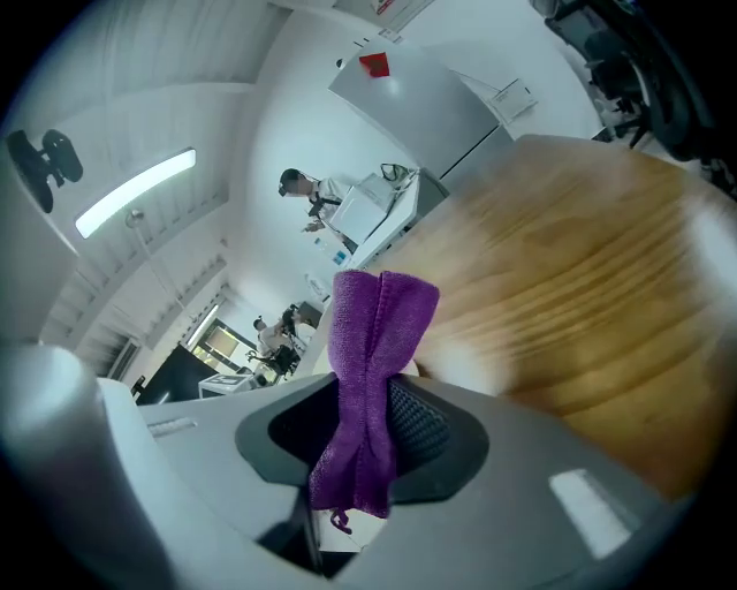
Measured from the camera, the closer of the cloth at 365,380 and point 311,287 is the cloth at 365,380.
